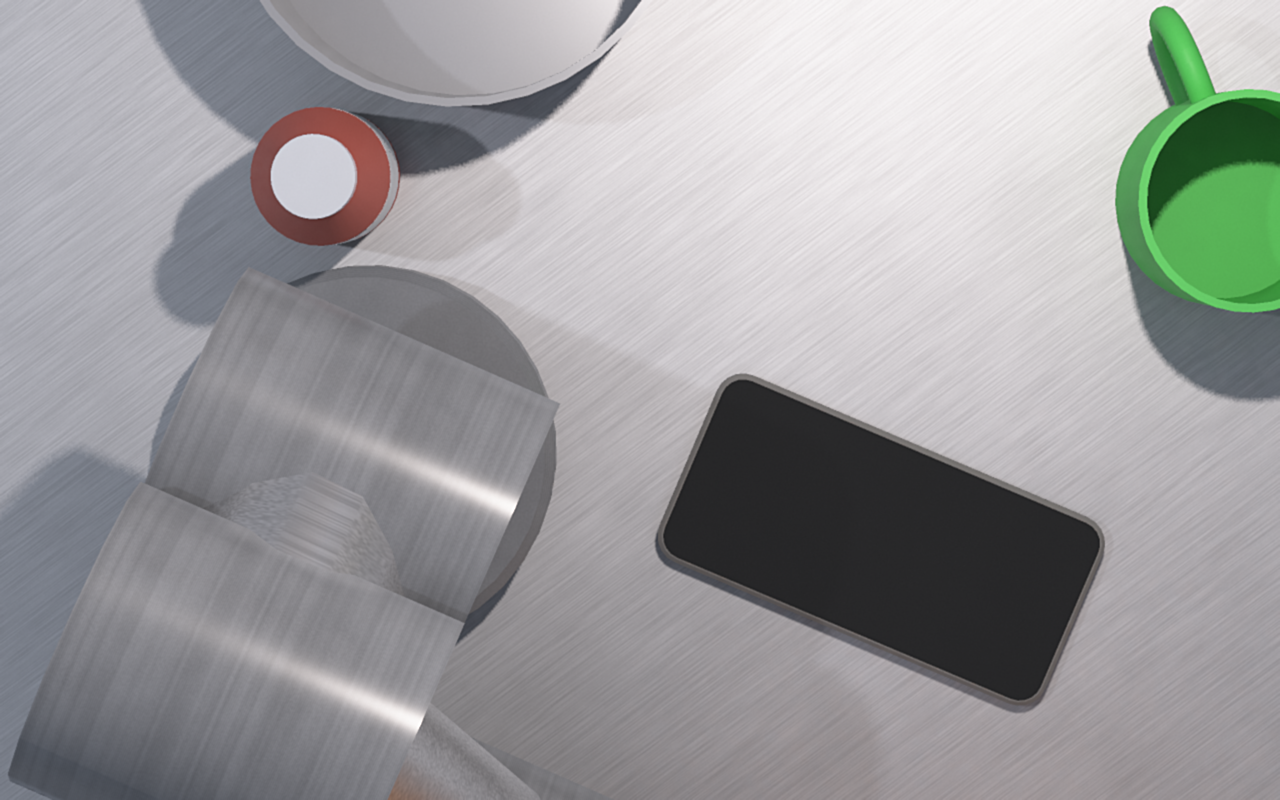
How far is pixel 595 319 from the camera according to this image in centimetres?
193.5

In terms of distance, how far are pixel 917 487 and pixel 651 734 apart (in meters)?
0.138

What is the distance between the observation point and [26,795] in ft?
6.375

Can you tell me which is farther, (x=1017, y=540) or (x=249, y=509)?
(x=1017, y=540)

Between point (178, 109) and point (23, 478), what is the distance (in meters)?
0.152

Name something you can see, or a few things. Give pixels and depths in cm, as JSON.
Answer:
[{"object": "phone", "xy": [881, 539], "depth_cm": 193.0}, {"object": "bottle", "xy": [324, 176], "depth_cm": 181.3}]

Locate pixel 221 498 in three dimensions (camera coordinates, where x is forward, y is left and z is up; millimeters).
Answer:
(1704, 140, -33)

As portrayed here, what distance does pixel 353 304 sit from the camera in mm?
1900

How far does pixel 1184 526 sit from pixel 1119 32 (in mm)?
189

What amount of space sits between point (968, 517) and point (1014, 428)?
3.9 centimetres

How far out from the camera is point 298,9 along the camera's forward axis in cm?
192.6

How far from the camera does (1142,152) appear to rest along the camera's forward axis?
6.126 ft

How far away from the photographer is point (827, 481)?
1.929 meters

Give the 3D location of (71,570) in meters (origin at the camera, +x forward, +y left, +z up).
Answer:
(1.939, 0.216, -0.065)

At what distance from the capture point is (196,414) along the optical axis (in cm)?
170.0

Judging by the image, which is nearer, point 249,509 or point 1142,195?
point 249,509

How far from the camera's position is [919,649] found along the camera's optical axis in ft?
6.338
